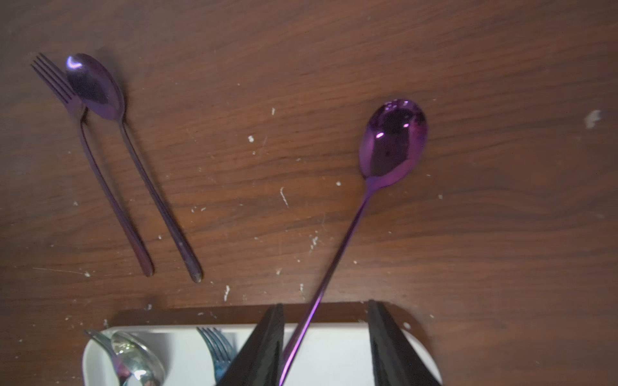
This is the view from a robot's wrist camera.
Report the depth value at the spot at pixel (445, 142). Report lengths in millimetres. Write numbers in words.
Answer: One hundred forty-five millimetres.
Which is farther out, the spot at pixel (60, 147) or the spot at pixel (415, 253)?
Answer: The spot at pixel (60, 147).
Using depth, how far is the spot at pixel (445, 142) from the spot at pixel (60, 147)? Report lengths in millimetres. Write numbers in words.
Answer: Three hundred fifty-nine millimetres.
